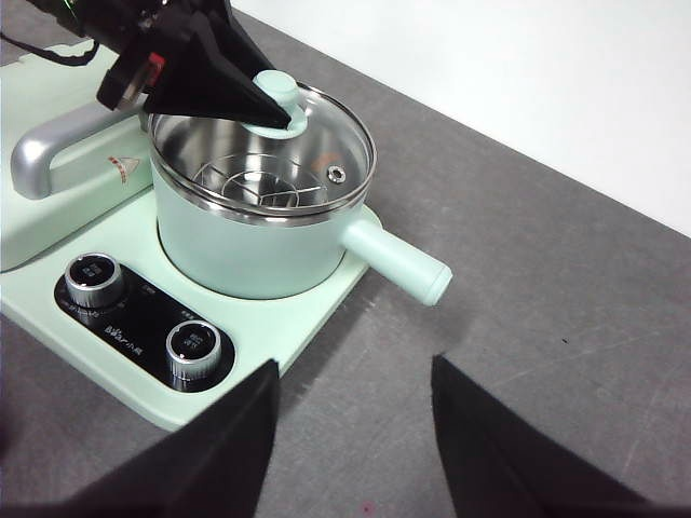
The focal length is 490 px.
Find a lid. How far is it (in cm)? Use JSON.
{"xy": [251, 169], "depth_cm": 40.1}
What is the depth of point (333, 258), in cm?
37.3
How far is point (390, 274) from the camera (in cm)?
34.5
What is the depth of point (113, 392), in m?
0.304
